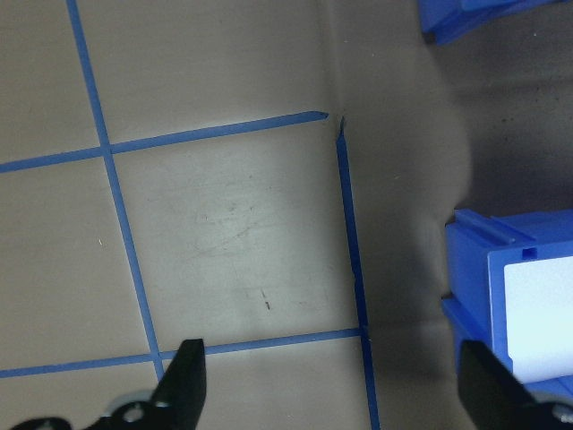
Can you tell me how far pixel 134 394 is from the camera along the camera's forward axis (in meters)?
0.49

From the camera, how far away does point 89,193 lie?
0.44 metres

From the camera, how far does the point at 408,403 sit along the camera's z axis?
0.48m

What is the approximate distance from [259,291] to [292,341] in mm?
70

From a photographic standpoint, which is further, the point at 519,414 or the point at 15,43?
the point at 15,43

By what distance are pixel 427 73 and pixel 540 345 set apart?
0.31m

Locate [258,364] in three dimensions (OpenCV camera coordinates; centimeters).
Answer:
(-3.7, 17.1, 47.7)

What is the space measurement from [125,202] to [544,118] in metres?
0.43

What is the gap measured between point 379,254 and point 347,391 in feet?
0.55

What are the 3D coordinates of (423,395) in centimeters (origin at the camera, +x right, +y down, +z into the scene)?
(15.2, 20.6, 47.4)

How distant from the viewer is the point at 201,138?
423 millimetres

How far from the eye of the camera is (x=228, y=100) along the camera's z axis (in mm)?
414

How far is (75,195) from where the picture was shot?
1.456 feet

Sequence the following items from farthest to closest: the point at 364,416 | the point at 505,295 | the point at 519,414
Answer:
the point at 364,416
the point at 505,295
the point at 519,414

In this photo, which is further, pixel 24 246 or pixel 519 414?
pixel 24 246

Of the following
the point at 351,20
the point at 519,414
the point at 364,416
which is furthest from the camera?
the point at 364,416

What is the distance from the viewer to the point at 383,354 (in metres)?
0.47

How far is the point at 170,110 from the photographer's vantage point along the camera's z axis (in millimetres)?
419

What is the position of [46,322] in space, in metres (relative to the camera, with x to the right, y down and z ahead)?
(-0.283, 0.125, 0.479)

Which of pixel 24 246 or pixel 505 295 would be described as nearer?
pixel 505 295

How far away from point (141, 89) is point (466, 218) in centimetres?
34.7

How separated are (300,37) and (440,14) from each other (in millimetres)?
126

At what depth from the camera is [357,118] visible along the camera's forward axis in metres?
0.41
